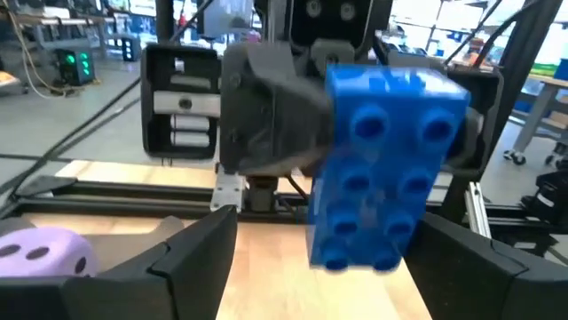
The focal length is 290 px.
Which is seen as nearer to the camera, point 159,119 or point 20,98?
point 159,119

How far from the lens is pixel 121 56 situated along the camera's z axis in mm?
4969

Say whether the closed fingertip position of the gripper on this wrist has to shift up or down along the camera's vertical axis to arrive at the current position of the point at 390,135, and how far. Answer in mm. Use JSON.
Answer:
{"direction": "up", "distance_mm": 26}

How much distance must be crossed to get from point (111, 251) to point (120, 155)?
2.351 meters

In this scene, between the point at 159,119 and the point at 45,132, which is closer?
the point at 159,119

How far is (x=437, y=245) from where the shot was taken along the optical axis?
0.259 ft

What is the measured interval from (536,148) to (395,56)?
478.0 cm

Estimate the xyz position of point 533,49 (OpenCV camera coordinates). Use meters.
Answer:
(0.347, -0.159, 0.399)

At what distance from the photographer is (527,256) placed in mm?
65

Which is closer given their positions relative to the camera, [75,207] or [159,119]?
[159,119]

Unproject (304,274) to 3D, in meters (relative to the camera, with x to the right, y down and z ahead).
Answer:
(0.026, 0.155, 0.401)

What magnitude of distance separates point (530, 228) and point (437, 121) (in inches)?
26.53

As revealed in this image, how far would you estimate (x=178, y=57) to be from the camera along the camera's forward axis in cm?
14.5

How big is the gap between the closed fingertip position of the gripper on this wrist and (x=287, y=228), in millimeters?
389

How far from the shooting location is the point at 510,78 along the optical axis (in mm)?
418

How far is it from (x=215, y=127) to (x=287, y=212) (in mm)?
361

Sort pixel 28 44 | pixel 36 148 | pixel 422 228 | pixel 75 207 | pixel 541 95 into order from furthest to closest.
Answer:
pixel 28 44 > pixel 541 95 > pixel 36 148 > pixel 75 207 > pixel 422 228

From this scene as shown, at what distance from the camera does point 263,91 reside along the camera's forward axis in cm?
12.9

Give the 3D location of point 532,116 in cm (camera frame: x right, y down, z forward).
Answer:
(277.2, -52.9, 319.5)

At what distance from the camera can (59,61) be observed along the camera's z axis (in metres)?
3.612

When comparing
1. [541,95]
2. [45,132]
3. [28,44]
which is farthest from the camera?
[28,44]

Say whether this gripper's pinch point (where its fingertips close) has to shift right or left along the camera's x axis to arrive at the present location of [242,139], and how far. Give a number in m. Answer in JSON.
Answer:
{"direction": "left", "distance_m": 0.031}

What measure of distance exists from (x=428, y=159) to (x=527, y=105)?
4672 mm

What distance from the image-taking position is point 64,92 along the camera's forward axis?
353.8 cm

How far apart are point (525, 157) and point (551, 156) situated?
29.6 cm

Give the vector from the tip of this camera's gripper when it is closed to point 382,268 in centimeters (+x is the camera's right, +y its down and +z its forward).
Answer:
(2.2, 1.6, -1.4)

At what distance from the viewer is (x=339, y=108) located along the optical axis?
68mm
